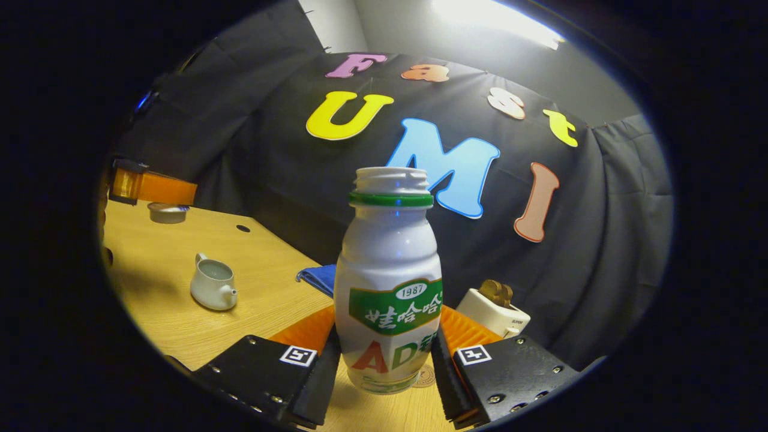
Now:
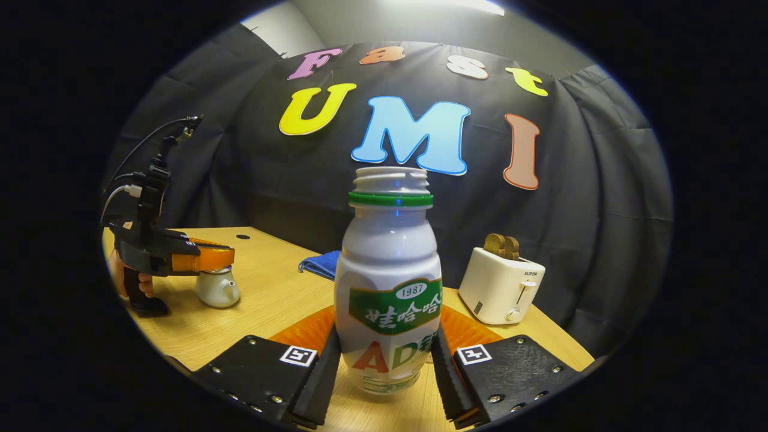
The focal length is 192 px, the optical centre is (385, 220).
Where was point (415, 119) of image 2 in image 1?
[444, 151]
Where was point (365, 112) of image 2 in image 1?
[396, 131]
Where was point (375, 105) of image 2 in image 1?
[408, 127]
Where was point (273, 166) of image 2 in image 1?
[291, 164]
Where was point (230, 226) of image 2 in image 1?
[232, 213]
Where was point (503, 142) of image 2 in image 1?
[523, 192]
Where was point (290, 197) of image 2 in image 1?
[301, 201]
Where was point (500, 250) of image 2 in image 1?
[494, 296]
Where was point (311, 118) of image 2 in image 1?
[341, 124]
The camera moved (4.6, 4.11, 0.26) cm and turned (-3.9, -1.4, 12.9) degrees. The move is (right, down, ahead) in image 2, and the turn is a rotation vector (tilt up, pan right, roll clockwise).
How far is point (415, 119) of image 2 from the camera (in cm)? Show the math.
Match in image 1: (444, 151)
Lens distortion: too large to triangulate
Depth by eye: about 54.0 cm
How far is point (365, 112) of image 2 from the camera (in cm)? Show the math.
Match in image 1: (396, 131)
Lens distortion: too large to triangulate
Depth by eye: about 56.8 cm
